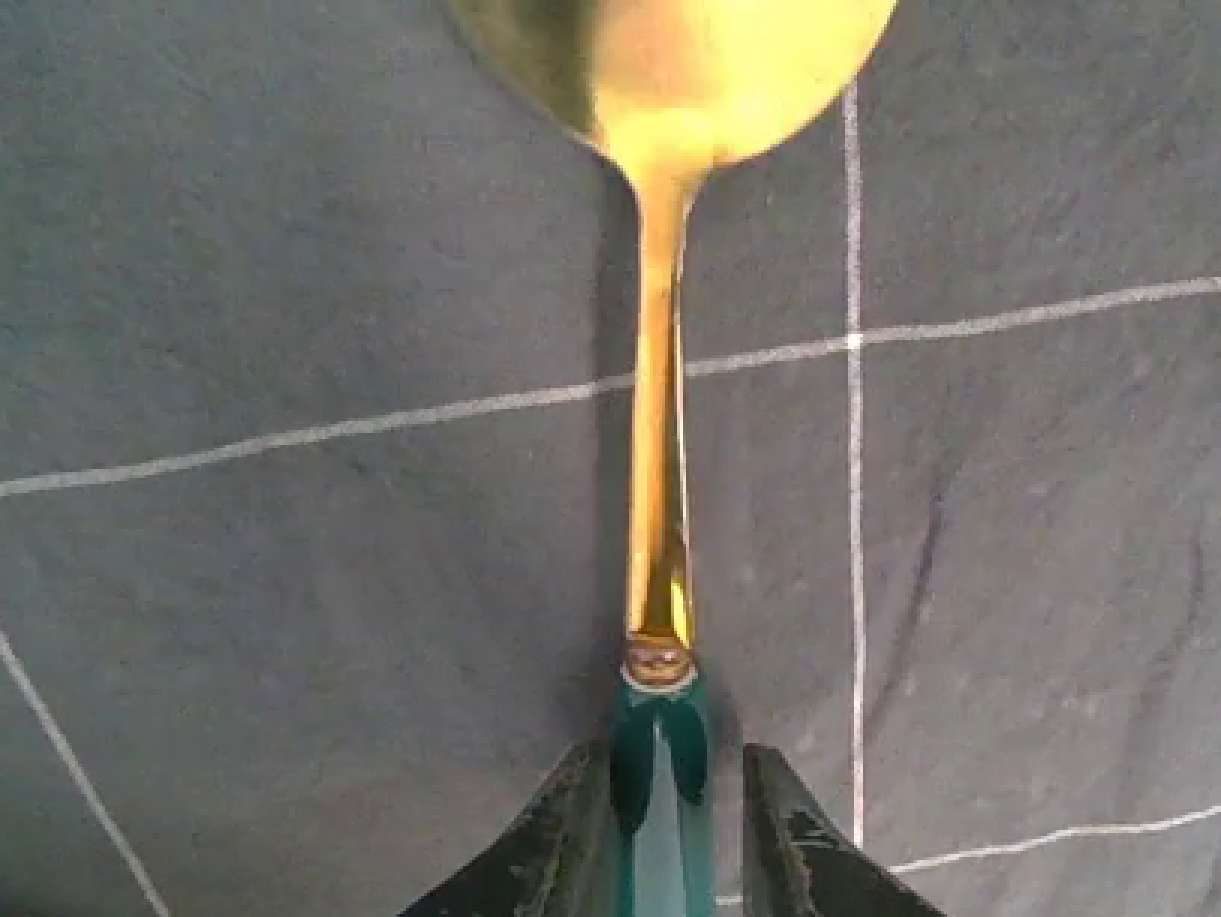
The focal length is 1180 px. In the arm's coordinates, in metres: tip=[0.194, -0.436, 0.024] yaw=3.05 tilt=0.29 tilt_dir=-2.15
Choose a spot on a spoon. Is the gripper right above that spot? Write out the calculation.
Spoon: pixel (678, 31)
Going straight down, the gripper lands at: (674, 773)
Error right in the image ≈ 0.002 m
Error up in the image ≈ 0.087 m
Image right, in the arm's axes = (cos(yaw), sin(yaw)) = (cos(3.05), sin(3.05)) = (-0.996, 0.091)
Image up, in the arm's axes = (-sin(yaw), cos(yaw)) = (-0.091, -0.996)
Move = error right × image right + error up × image up = 0.002 × (-0.996, 0.091) + 0.087 × (-0.091, -0.996) = (-0.010, -0.086) m
Target = tip + move = (0.194, -0.436) + (-0.010, -0.086) = (0.184, -0.522) m
Length of the move = √((-0.010)² + (-0.086)²) = 0.087 m
Lined up (within 0.02 m)? 0.087 ≥ 0.02, so no
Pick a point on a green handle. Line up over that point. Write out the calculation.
Green handle: pixel (660, 744)
Going straight down, the gripper lands at: (674, 773)
Error right in the image ≈ -0.002 m
Error up in the image ≈ 0.009 m
Image right, in the arm's axes = (cos(yaw), sin(yaw)) = (cos(3.05), sin(3.05)) = (-0.996, 0.091)
Image up, in the arm's axes = (-sin(yaw), cos(yaw)) = (-0.091, -0.996)
Move = error right × image right + error up × image up = -0.002 × (-0.996, 0.091) + 0.009 × (-0.091, -0.996) = (0.001, -0.009) m
Target = tip + move = (0.194, -0.436) + (0.001, -0.009) = (0.195, -0.445) m
Length of the move = √(0.001² + (-0.009)²) = 0.009 m
Lined up already (within 0.02 m)? 0.009 < 0.02, so yes
